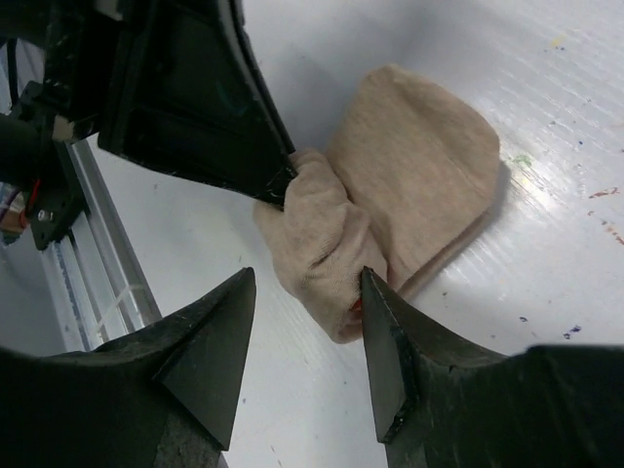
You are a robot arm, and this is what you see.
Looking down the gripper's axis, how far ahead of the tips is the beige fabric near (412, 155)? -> 5.1 centimetres
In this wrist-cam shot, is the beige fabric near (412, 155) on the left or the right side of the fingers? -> Right
